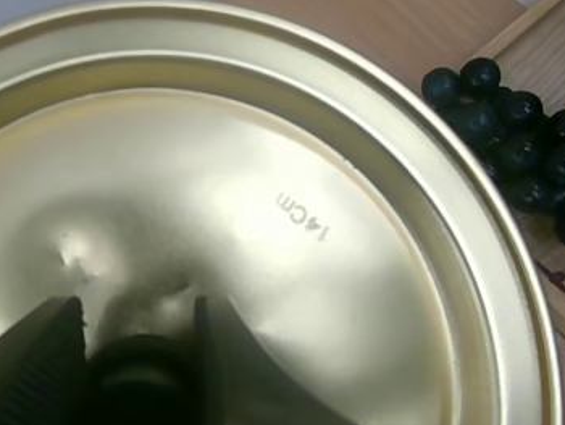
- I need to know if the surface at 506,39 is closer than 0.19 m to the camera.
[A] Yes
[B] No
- B
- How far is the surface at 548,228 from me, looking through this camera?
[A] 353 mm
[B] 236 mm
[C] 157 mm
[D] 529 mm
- A
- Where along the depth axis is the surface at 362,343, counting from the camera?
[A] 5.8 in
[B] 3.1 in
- A
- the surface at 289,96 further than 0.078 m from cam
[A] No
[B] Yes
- B
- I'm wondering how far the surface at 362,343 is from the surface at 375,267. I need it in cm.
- 1.7 cm
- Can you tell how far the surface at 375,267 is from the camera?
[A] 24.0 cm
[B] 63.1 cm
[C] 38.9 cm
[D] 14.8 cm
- D
